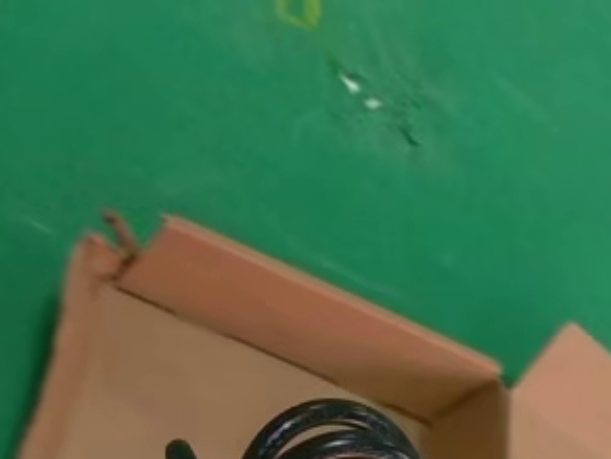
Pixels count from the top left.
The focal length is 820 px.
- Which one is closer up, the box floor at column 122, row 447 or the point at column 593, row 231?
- the box floor at column 122, row 447
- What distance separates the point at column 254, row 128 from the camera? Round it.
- approx. 18 in
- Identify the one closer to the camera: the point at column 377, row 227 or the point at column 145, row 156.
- the point at column 145, row 156
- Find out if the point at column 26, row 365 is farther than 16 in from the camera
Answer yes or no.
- no
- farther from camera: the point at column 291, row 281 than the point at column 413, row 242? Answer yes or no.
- no
